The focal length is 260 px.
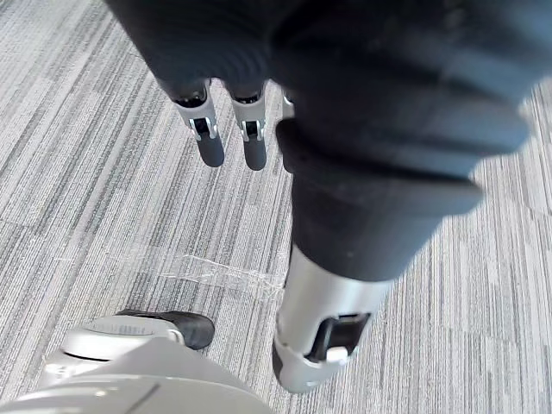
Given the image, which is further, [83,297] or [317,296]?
[83,297]

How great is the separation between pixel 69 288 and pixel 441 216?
0.627 metres

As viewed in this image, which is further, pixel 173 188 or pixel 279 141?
pixel 173 188

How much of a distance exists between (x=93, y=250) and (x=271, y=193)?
1.279 feet

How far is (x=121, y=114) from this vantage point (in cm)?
60.0

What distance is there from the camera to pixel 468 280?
2.578 feet

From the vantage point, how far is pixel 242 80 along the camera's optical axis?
0.242ft

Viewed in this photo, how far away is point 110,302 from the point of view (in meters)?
0.501

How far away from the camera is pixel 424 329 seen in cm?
68.8

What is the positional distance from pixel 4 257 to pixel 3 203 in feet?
0.337

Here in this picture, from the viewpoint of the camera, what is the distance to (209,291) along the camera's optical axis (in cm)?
55.3

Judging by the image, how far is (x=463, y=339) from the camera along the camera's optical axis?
0.720 meters

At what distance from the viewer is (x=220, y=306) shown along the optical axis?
0.552m

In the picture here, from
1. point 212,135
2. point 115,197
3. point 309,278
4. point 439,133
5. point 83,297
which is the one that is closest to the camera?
point 439,133

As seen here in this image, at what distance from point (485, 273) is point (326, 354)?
0.897 meters

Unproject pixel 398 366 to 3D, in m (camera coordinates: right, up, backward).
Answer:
(0.277, -0.368, -0.637)

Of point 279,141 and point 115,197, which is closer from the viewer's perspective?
point 279,141

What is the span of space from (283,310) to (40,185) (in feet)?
2.021

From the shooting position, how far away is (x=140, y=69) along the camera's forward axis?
0.642m

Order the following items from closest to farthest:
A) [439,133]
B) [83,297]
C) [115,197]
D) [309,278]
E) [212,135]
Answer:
[439,133] → [309,278] → [212,135] → [83,297] → [115,197]

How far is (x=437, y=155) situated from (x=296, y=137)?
32 millimetres

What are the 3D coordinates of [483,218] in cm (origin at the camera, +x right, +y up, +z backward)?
(66.8, -1.5, -88.6)

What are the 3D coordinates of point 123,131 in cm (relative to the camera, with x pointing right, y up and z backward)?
(-36.1, 18.6, -59.1)
